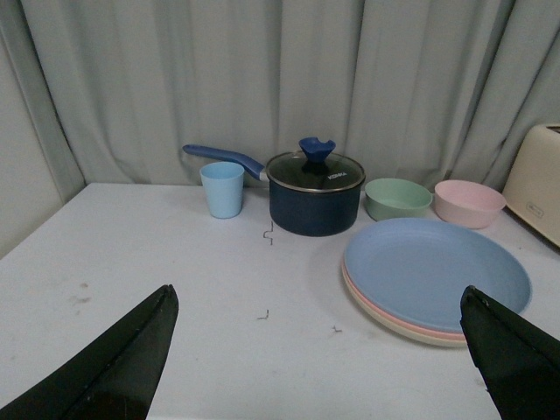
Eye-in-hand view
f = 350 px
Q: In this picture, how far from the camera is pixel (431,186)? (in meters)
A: 0.70 meters.
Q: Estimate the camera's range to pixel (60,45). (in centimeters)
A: 55 centimeters.
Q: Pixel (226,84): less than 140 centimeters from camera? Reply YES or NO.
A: YES.
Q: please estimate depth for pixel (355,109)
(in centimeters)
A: 61 centimeters.
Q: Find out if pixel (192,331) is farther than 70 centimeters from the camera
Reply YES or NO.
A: NO.
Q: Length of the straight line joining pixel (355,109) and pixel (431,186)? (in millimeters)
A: 235 millimeters.
